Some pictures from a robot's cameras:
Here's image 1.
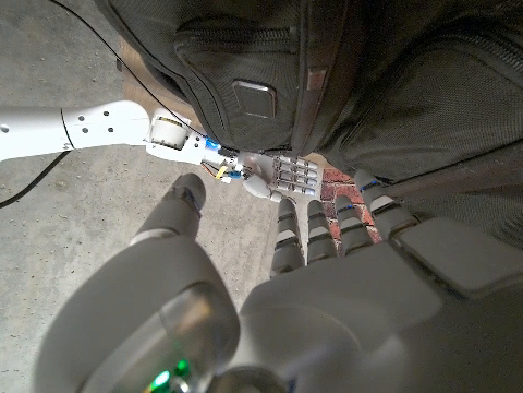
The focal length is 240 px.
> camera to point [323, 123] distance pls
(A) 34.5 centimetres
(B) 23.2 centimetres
(B) 23.2 centimetres
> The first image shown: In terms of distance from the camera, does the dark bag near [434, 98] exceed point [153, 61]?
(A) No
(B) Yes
(A) No
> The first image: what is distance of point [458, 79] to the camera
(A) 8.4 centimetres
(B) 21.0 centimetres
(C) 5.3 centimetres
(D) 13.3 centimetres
(D) 13.3 centimetres
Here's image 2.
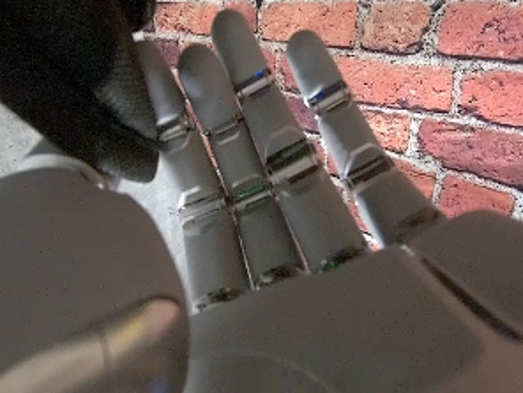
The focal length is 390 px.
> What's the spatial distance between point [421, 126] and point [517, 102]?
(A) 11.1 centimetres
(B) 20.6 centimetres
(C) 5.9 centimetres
(A) 11.1 centimetres
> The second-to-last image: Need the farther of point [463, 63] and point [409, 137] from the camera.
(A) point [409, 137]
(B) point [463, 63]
(A) point [409, 137]
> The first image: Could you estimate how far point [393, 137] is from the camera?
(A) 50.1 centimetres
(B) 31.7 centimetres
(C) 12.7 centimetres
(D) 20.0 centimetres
(D) 20.0 centimetres
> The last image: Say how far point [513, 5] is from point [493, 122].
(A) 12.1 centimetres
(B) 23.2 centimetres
(A) 12.1 centimetres
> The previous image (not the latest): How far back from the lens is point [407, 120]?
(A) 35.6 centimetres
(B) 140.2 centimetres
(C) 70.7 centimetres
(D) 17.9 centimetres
(D) 17.9 centimetres
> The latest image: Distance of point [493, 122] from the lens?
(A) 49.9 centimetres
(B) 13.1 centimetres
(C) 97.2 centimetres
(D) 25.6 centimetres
(A) 49.9 centimetres
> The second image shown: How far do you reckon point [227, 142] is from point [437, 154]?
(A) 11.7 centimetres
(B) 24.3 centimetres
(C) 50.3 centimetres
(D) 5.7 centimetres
(C) 50.3 centimetres
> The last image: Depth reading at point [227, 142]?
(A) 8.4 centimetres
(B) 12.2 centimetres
(B) 12.2 centimetres
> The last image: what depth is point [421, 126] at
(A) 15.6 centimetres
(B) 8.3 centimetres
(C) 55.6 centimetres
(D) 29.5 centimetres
(C) 55.6 centimetres
